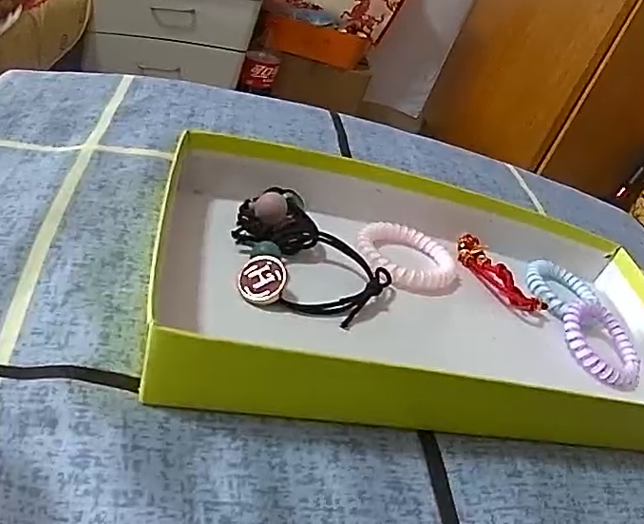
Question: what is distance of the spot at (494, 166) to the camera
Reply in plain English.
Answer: Along the camera's viewing axis, the spot at (494, 166) is 46.9 cm out.

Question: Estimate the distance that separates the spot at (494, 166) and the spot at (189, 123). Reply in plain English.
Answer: The direct distance between the spot at (494, 166) and the spot at (189, 123) works out to 24.6 cm.

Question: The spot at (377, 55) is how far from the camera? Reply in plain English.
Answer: The spot at (377, 55) appears at a camera distance of 181.3 cm.

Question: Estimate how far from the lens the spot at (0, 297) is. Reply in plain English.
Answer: The depth of the spot at (0, 297) is 20.2 cm.

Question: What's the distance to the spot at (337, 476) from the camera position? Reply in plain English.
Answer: Judging by eye, the spot at (337, 476) is 18.1 cm from the camera.

